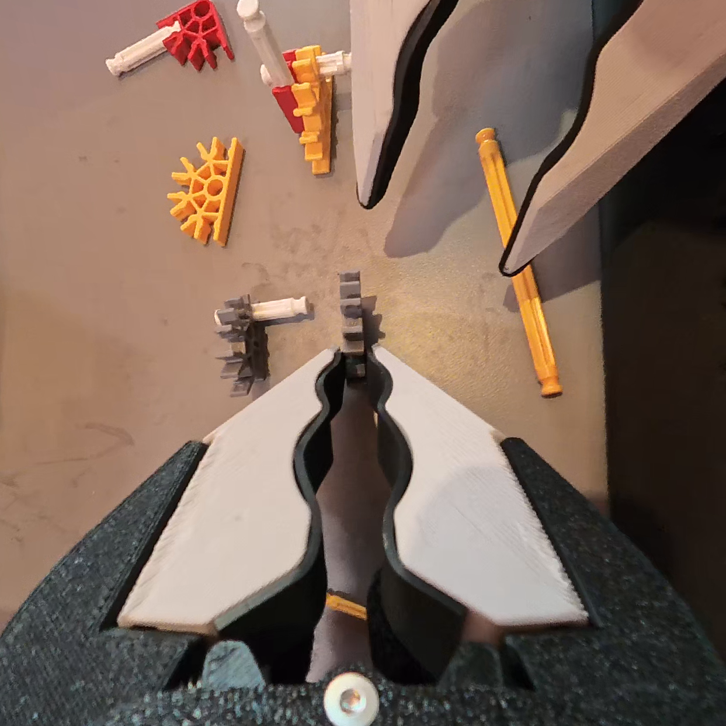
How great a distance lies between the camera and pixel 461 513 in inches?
3.05

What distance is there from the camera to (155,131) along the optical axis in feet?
0.624

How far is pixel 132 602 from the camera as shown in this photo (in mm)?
63

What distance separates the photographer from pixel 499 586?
65mm

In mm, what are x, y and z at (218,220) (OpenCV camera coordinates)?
(-52, -49, 171)

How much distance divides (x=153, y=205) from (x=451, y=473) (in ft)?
0.524

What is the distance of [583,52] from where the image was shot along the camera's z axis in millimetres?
160

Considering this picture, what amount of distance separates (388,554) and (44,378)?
0.173 meters

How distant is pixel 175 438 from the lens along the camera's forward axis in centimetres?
16.8

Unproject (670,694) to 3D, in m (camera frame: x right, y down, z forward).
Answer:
(0.036, 0.039, 0.052)

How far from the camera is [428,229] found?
0.528ft

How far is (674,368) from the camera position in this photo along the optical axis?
122 millimetres

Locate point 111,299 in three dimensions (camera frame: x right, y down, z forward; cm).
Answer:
(-9.7, -2.3, 18.3)

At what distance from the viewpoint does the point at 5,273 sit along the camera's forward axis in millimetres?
195
